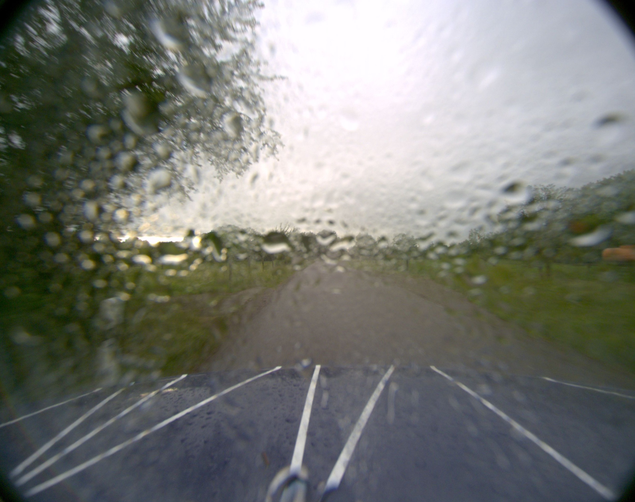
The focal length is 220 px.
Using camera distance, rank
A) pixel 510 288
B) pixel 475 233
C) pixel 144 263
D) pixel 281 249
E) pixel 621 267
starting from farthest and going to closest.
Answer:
pixel 475 233, pixel 281 249, pixel 621 267, pixel 510 288, pixel 144 263

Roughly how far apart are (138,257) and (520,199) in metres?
74.6

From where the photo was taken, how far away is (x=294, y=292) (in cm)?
903

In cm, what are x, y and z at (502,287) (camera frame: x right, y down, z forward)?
(547, 101, 665)

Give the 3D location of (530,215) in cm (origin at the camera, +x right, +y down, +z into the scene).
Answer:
(5125, -913, 5395)

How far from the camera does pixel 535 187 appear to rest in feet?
175

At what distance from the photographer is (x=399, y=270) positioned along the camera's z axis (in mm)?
15644

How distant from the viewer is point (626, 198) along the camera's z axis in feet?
104

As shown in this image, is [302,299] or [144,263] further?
[302,299]

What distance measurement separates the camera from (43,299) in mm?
3011

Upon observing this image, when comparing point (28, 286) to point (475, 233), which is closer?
point (28, 286)

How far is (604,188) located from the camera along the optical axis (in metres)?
44.3

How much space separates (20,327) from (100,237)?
6.23 ft

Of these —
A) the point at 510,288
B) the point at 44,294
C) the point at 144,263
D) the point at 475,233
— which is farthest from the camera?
the point at 475,233

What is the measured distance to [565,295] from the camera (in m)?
4.82

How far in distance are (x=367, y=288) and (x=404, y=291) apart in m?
1.49

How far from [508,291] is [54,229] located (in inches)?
382

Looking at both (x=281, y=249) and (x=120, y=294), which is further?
(x=281, y=249)

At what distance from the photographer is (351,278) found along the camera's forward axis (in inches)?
505

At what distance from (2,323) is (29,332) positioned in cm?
28

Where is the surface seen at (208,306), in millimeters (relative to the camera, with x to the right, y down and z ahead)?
(-3505, 1684, 7117)

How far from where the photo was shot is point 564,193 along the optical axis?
48.7m

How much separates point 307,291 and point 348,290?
1679mm
